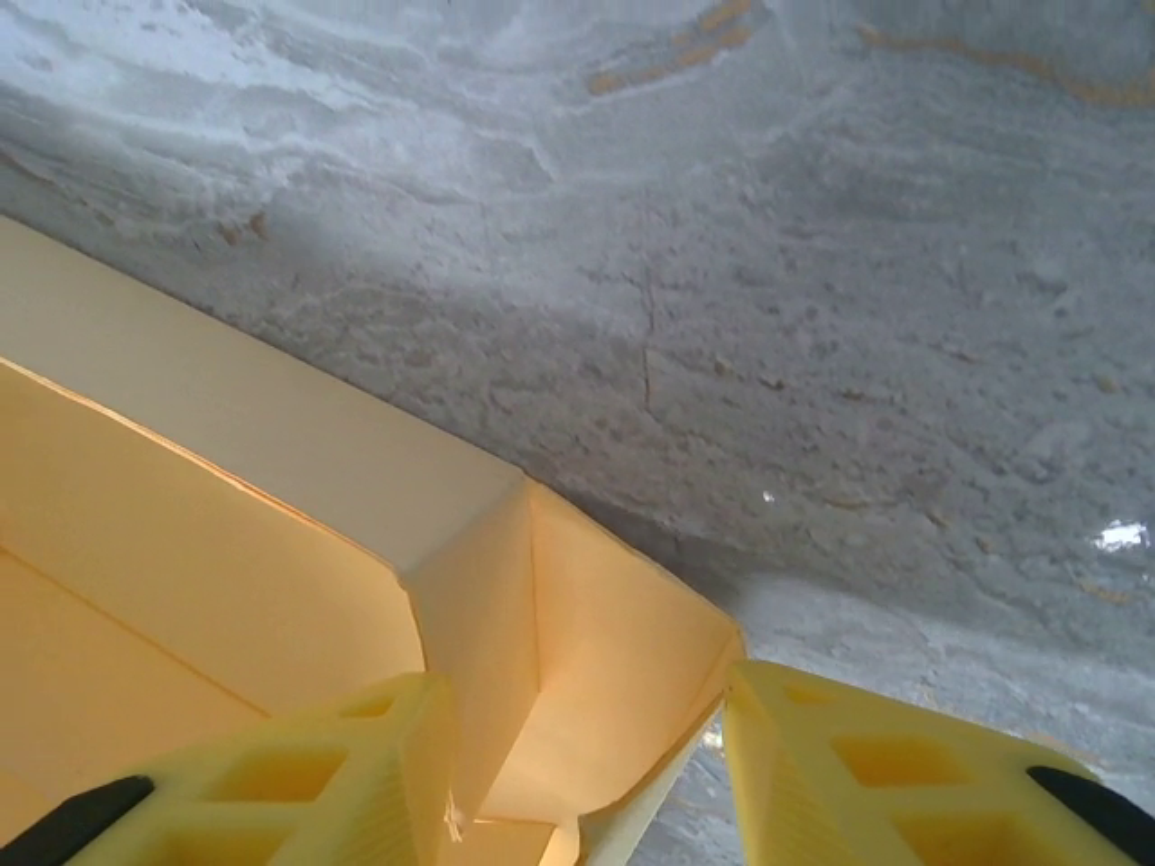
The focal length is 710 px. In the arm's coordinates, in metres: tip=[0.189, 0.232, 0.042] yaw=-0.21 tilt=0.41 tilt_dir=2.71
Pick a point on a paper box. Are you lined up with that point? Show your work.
Paper box: pixel (242, 542)
Where the gripper would land: (654, 586)
Offset right in the picture ≈ -0.091 m
Offset up in the picture ≈ -0.007 m (as if seen from straight overhead; perspective puts the point's pixel above the landing spot)
Picture right, in the arm's axes = (cos(yaw), sin(yaw)) = (cos(-0.21), sin(-0.21)) = (0.978, -0.208)
Picture up, in the arm's axes = (-sin(yaw), cos(yaw)) = (0.208, 0.978)
Move = offset right × picture right + offset up × picture up = -0.091 × (0.978, -0.208) + (-0.007) × (0.208, 0.978) = (-0.090, 0.012) m
Goal = tip + move = (0.189, 0.232) + (-0.090, 0.012) = (0.099, 0.244) m
Length of the move = √((-0.090)² + 0.012²) = 0.091 m
Lined up (within 0.02 m)? 0.091 ≥ 0.02, so no
